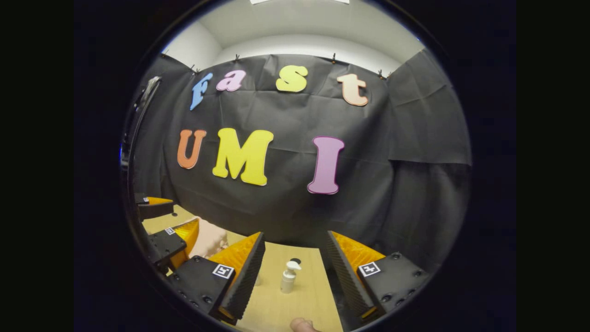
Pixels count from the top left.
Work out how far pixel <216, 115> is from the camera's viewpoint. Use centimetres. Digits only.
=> 76.3
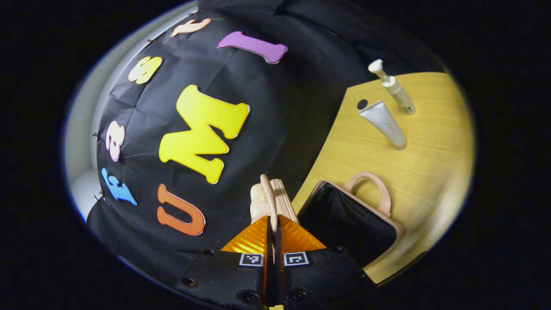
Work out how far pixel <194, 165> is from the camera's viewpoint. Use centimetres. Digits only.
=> 43.2
